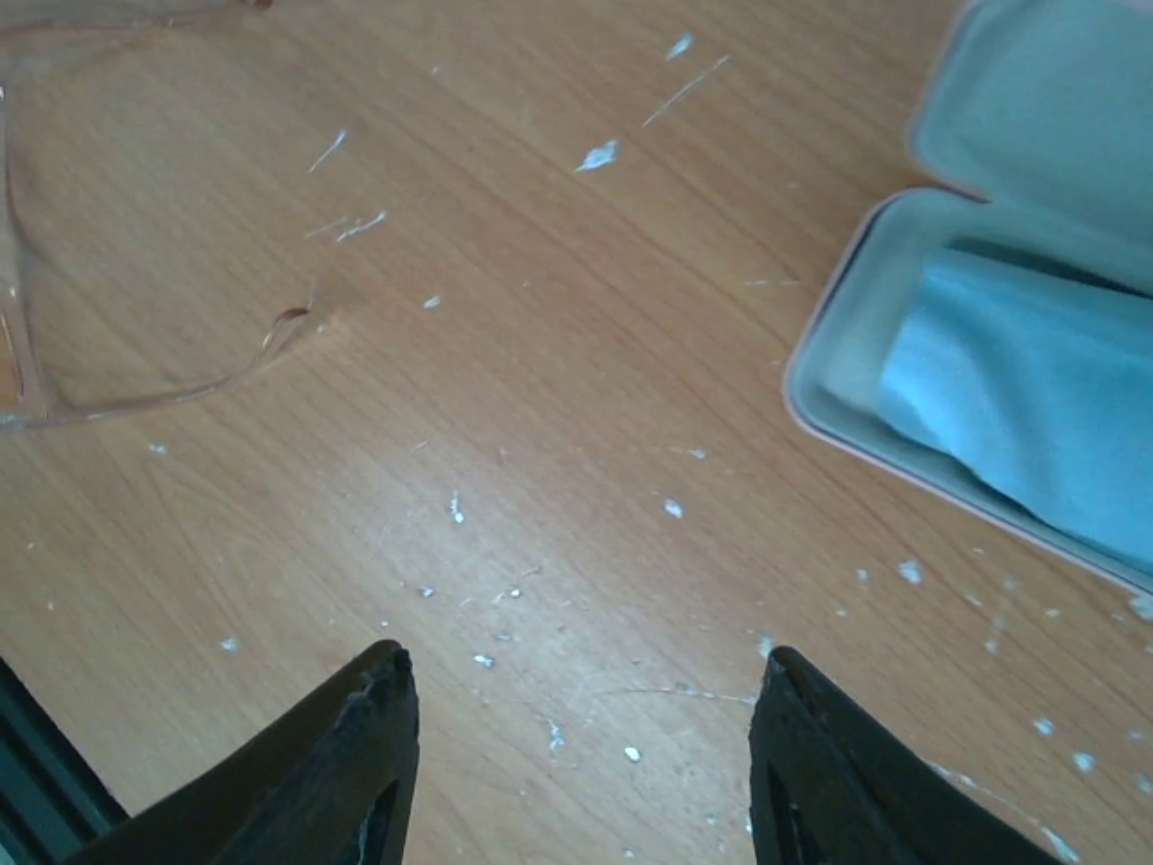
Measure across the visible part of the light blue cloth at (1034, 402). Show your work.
Real size ≈ 5.3 cm
Endpoints: (1010, 497), (1065, 281)
Size in the image = √((1065 − 1010)² + (497 − 281)²) = 223 px
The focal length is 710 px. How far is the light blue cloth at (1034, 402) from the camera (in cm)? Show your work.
Depth = focal length × real size / size in the image = 710 × 5.3 / 223 = 16.9 cm
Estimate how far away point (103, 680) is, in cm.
28.9
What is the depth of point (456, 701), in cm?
23.9
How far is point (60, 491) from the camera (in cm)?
29.0
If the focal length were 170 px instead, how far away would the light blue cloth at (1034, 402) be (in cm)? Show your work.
Depth = focal length × real size / size in the image = 170 × 5.3 / 223 = 4.0 cm
